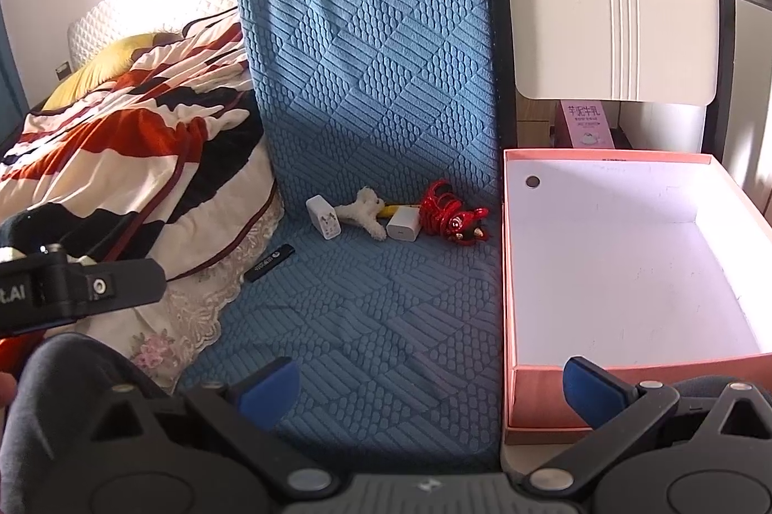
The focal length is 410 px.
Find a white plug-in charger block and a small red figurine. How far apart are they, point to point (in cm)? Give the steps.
White plug-in charger block: at (404, 225), depth ~ 54.9 cm
Small red figurine: at (441, 215), depth ~ 52.6 cm
Offset in the image plane ~ 5.0 cm
Depth offset = 54.9 - 52.6 = 2.3 cm
Total distance = sqrt(offset in the image plane**2 + depth offset**2) = sqrt(5.0**2 + 2.3**2) = 5.5 cm
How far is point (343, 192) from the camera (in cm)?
58.8
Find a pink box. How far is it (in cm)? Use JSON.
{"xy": [642, 263], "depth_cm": 46.2}
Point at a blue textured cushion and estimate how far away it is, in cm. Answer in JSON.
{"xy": [367, 19], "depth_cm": 43.0}
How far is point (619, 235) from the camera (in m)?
0.50
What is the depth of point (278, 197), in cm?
61.0
